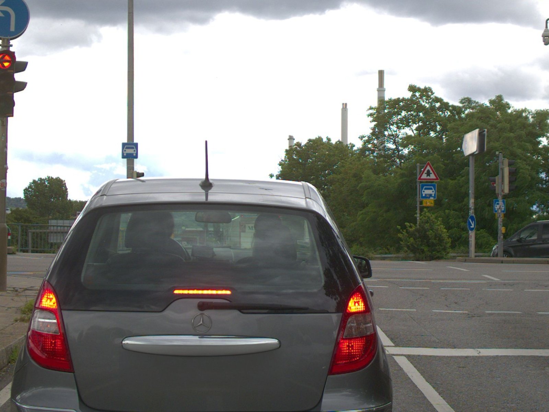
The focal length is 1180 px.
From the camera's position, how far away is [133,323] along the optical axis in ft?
16.7

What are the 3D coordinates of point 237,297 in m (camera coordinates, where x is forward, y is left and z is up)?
(5.51, 0.17, -0.43)

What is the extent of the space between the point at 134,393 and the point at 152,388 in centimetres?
13

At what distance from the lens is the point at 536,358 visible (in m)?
11.1

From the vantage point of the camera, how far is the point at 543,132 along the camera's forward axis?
5774 cm

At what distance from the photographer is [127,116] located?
43.3m

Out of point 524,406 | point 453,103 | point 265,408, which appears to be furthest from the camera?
point 453,103

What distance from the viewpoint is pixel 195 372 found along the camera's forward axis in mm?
5054

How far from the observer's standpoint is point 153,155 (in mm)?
43447

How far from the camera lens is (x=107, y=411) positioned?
199 inches

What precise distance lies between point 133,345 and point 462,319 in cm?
1032

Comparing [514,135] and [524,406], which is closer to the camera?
[524,406]

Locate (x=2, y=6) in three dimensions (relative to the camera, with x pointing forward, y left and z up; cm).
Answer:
(1528, 354, 258)

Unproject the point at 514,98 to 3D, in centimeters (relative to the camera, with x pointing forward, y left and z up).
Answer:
(6098, -1245, 552)

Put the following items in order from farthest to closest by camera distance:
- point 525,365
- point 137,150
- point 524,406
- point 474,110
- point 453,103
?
point 453,103
point 474,110
point 137,150
point 525,365
point 524,406

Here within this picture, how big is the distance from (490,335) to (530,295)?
6120mm

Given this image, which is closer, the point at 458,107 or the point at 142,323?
the point at 142,323

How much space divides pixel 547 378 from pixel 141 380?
5.71 metres

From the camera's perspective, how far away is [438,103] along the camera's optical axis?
74586mm

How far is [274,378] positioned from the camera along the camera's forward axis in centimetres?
505

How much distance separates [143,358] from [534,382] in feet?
17.8

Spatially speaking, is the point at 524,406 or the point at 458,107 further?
the point at 458,107

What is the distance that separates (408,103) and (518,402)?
219 ft
